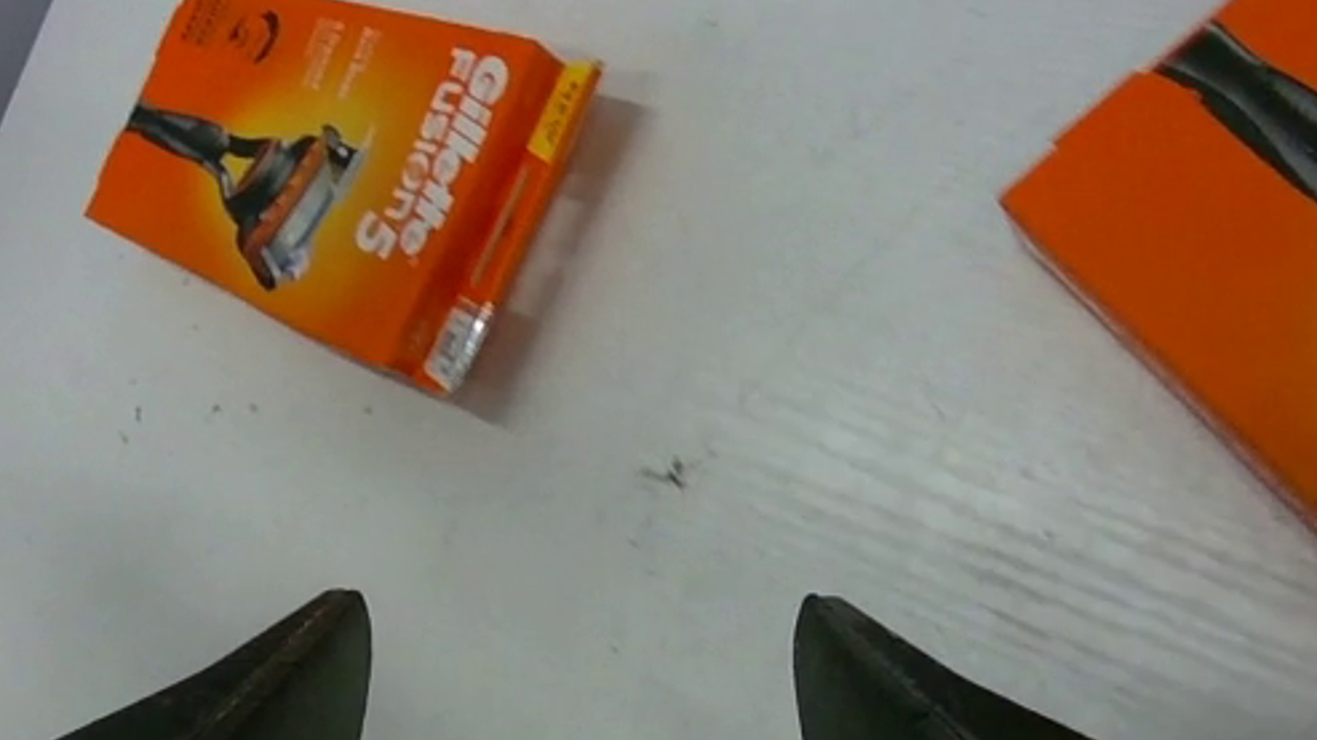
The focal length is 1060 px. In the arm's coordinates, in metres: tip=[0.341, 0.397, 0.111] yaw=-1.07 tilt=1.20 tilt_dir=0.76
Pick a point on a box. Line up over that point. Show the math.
Box: pixel (348, 164)
Spot straight below the gripper: (819, 655)
Error right in the image ~ -0.127 m
Error up in the image ~ 0.147 m
Image right, in the arm's axes = (cos(yaw), sin(yaw)) = (cos(-1.07), sin(-1.07)) = (0.480, -0.877)
Image up, in the arm's axes = (-sin(yaw), cos(yaw)) = (0.877, 0.480)
Move = error right * image right + error up * image up = -0.127 * (0.480, -0.877) + 0.147 * (0.877, 0.480) = (0.068, 0.182) m
New position = tip + move = (0.341, 0.397) + (0.068, 0.182) = (0.409, 0.579) m
Length of the move = sqrt(0.068**2 + 0.182**2) = 0.194 m
Lined up before moving (within 0.02 m)? 0.194 >= 0.02, so no
